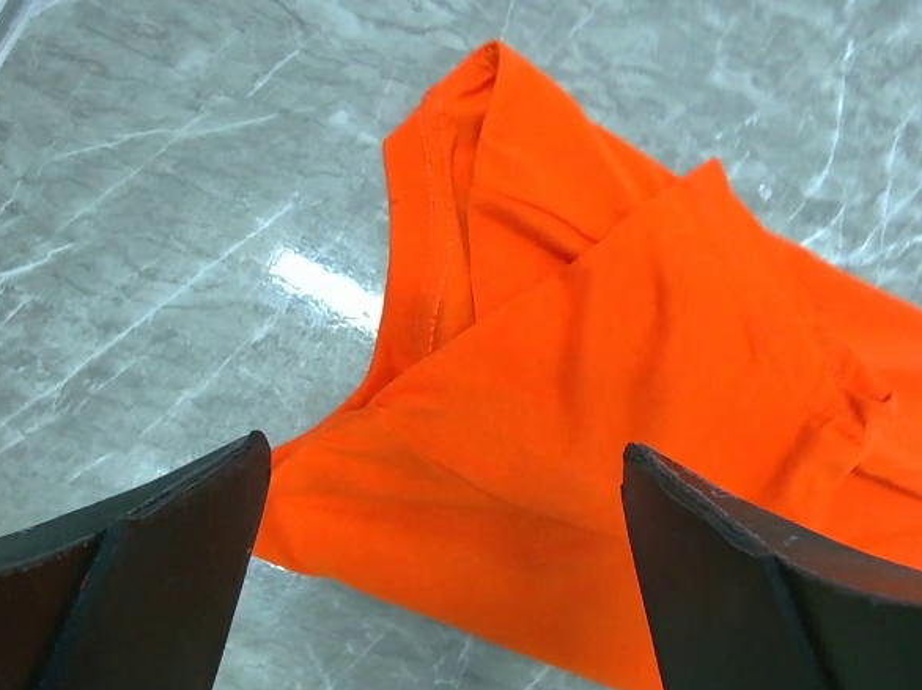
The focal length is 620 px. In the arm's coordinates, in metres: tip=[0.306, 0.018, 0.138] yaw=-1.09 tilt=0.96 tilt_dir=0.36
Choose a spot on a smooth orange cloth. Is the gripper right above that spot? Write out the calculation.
Smooth orange cloth: pixel (590, 302)
Spot straight below the gripper: (414, 442)
Error right in the image ≈ 0.077 m
Error up in the image ≈ 0.061 m
Image right, in the arm's axes = (cos(yaw), sin(yaw)) = (cos(-1.09), sin(-1.09)) = (0.462, -0.887)
Image up, in the arm's axes = (-sin(yaw), cos(yaw)) = (0.887, 0.462)
Move = error right * image right + error up * image up = 0.077 * (0.462, -0.887) + 0.061 * (0.887, 0.462) = (0.090, -0.040) m
Goal = tip + move = (0.306, 0.018) + (0.090, -0.040) = (0.396, -0.022) m
Distance to move = sqrt(0.090^2 + (-0.040)^2) = 0.098 m
Lined up (within 0.02 m)? 0.098 >= 0.02, so no
